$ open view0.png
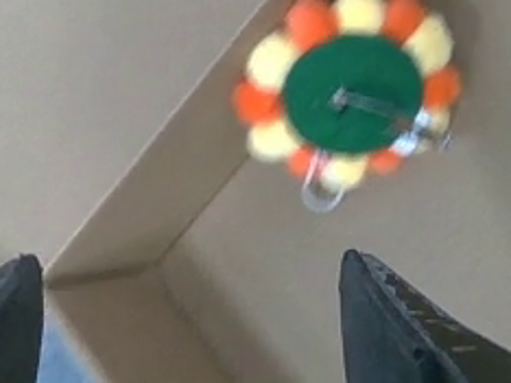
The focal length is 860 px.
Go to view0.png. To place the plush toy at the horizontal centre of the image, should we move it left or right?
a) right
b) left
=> b
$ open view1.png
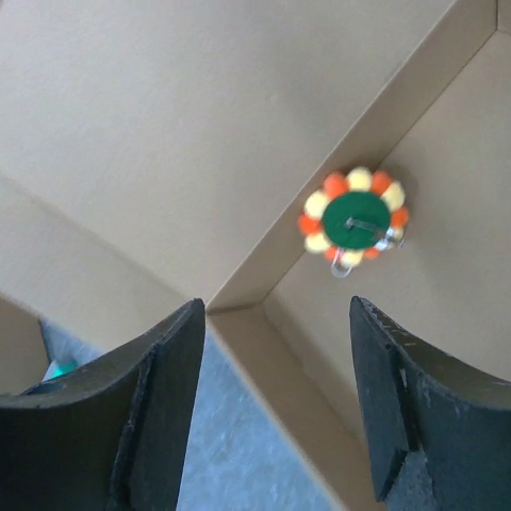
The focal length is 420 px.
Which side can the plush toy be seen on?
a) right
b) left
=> a
